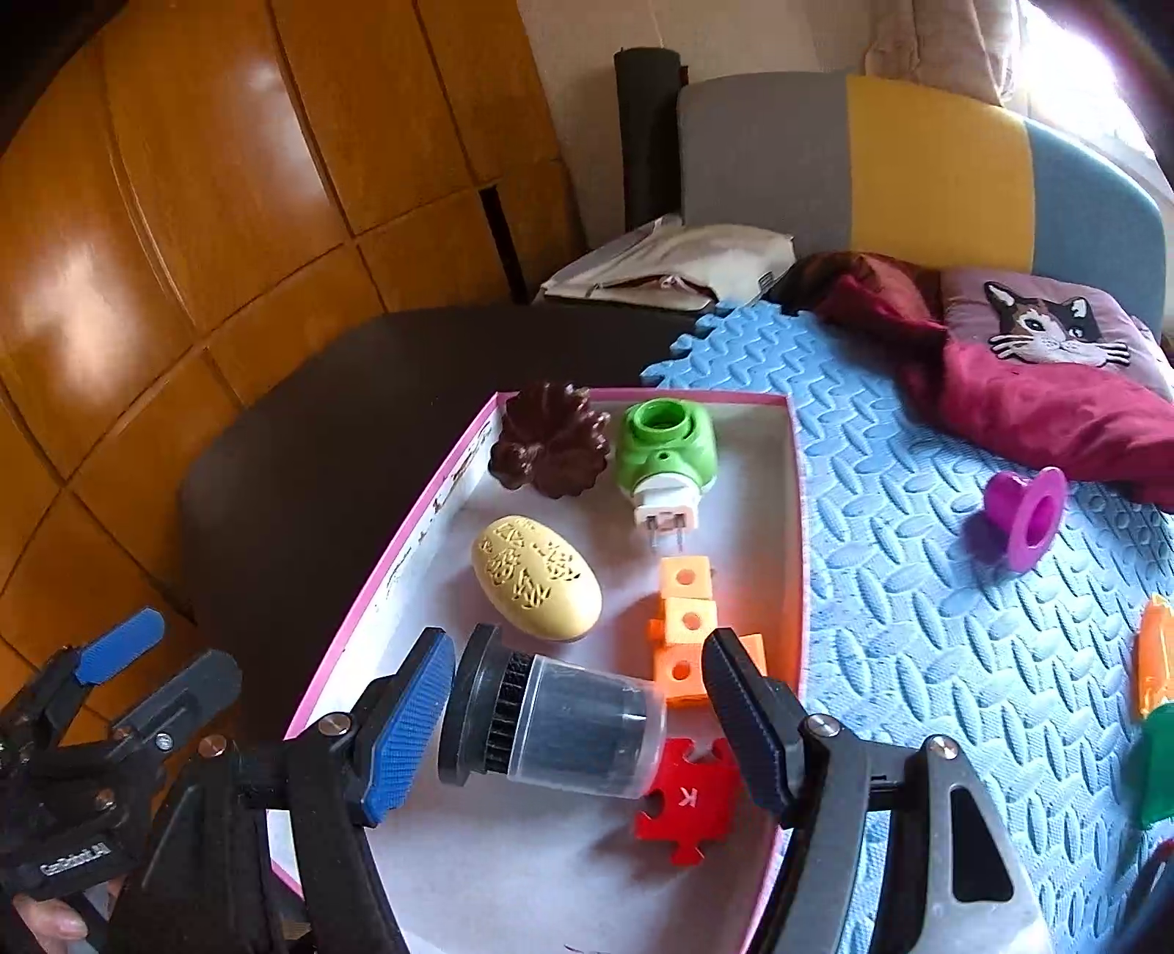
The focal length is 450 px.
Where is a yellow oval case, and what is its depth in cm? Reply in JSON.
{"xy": [536, 577], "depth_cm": 18.1}
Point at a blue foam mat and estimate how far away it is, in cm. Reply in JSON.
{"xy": [918, 624], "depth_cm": 15.3}
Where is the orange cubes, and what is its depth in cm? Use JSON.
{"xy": [687, 624], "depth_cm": 16.2}
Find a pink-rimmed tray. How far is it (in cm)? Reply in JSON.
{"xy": [412, 558], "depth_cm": 22.6}
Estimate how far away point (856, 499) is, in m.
0.20
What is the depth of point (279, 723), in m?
0.20
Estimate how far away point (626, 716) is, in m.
0.12
